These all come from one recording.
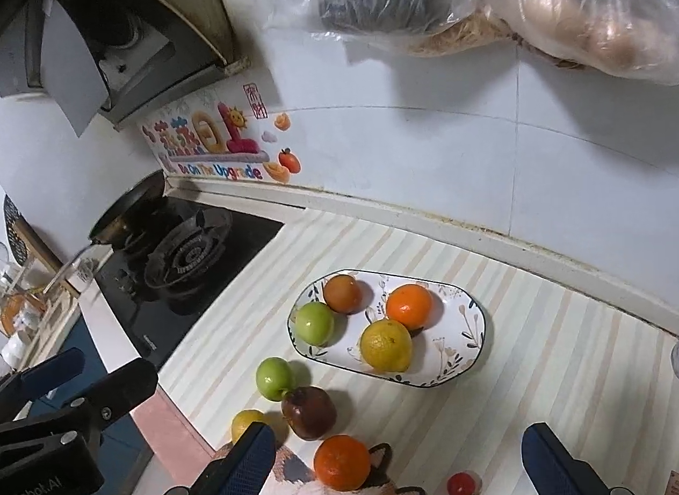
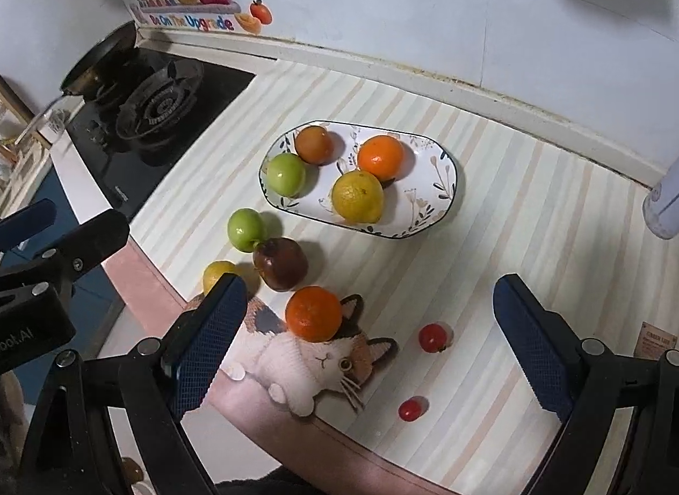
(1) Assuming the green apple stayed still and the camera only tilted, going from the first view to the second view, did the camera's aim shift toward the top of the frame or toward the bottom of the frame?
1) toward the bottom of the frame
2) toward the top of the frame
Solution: 1
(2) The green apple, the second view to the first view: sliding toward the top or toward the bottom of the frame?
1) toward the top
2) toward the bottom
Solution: 2
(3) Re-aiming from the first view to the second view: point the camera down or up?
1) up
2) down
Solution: 2
